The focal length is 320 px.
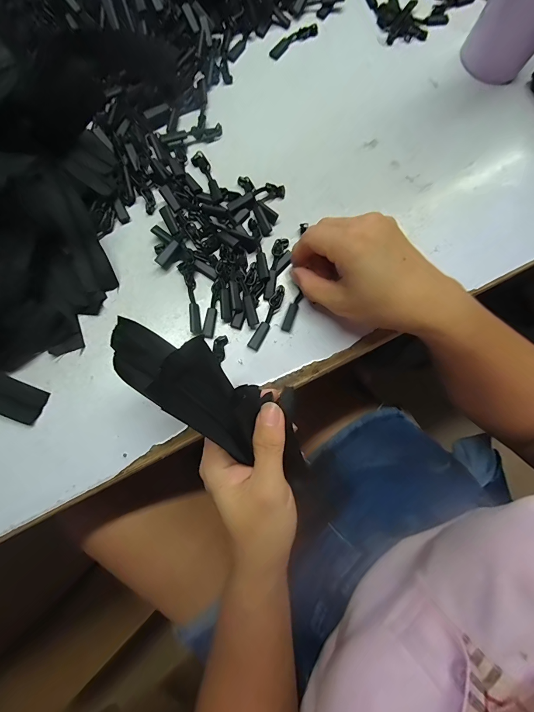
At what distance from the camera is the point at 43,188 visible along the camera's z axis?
0.795 feet

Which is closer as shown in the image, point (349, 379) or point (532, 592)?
point (532, 592)

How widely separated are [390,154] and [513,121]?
13.5cm

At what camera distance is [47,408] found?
0.238 m

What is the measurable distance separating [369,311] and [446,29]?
352mm

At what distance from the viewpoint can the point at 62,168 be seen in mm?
252

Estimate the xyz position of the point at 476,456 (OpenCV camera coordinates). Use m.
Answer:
(0.224, 0.108, 0.339)

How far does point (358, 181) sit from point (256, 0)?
0.205m

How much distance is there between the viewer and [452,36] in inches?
13.13

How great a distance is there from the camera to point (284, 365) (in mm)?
256

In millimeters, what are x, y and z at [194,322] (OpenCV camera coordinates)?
(-58, -27, 254)

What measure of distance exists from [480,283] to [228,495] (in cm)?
27.2

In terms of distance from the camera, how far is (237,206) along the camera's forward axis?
0.275 meters

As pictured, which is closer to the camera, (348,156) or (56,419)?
(56,419)

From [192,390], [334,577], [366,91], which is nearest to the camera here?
[192,390]

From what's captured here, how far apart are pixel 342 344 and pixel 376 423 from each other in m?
0.185

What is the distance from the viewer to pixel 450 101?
0.312 meters

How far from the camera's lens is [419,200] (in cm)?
29.1

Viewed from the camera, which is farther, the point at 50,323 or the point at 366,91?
the point at 366,91

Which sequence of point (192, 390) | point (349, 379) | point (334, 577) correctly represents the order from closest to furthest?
point (192, 390)
point (334, 577)
point (349, 379)

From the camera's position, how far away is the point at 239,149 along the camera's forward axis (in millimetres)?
293

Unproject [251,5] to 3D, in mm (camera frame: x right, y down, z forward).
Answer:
(-15, -339, 306)

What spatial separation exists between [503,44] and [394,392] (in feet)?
1.489
